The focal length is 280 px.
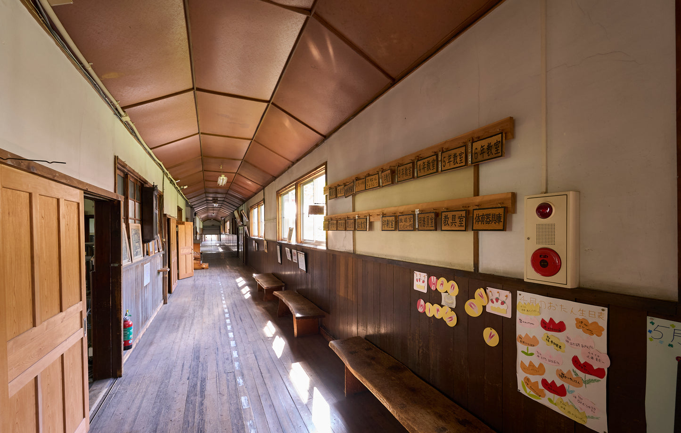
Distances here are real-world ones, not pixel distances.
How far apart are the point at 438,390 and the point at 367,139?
90.0 inches

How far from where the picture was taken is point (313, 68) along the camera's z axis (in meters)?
2.55

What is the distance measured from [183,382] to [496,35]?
3.94 metres

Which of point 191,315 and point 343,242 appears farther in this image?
point 191,315

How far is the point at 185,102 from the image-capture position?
10.7 ft

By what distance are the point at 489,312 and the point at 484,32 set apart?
5.46 feet

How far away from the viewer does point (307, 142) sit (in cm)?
421

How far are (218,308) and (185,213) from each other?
24.1 ft

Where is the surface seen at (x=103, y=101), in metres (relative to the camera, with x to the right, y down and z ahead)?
(-2.34, -1.13, 2.75)

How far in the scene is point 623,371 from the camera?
1.10 meters

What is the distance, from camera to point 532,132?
142 centimetres

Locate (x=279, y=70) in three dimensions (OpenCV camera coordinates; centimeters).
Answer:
(-59, -141, 269)

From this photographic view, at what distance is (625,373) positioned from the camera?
1.10 meters

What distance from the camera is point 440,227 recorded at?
6.40 ft

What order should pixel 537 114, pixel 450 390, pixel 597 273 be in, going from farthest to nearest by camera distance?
pixel 450 390, pixel 537 114, pixel 597 273

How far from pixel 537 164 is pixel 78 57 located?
125 inches

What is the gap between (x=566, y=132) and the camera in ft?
4.22

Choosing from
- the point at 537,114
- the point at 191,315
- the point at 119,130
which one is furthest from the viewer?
the point at 191,315

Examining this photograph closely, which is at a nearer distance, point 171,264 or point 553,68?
point 553,68

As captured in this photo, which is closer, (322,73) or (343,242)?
(322,73)

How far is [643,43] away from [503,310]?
1.29 meters

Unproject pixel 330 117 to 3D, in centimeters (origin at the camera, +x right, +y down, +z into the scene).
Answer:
(-12, -118, 330)

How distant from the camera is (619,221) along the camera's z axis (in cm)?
113
